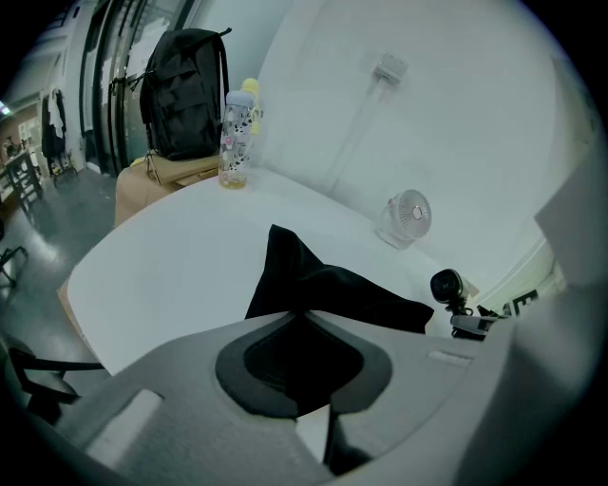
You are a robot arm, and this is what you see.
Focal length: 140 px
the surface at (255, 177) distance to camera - 42.5 cm
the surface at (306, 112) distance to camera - 38.0 cm
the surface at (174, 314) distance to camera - 11.6 cm
